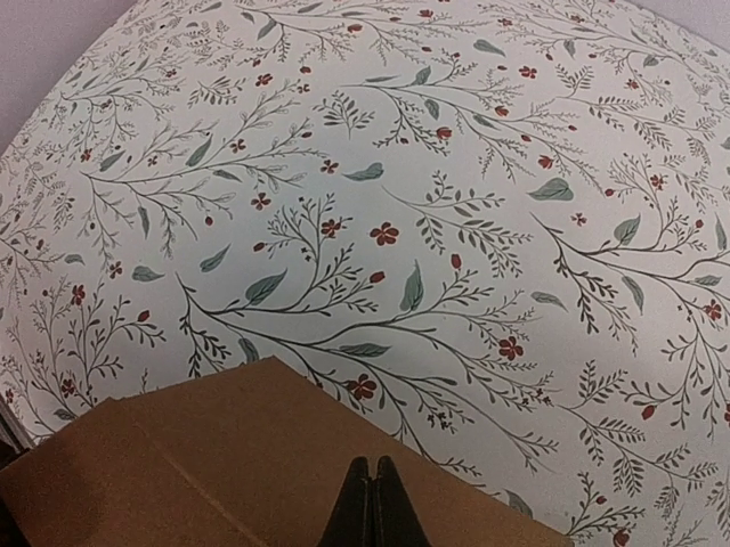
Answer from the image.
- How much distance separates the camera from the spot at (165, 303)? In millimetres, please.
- about 249 millimetres
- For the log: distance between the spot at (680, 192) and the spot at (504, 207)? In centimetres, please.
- about 15.6 centimetres
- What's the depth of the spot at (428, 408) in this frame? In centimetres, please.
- about 20.6 centimetres
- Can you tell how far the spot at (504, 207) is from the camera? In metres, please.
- about 0.244 metres
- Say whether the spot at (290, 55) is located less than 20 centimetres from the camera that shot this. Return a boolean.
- false
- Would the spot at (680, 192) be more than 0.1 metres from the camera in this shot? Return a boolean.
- true
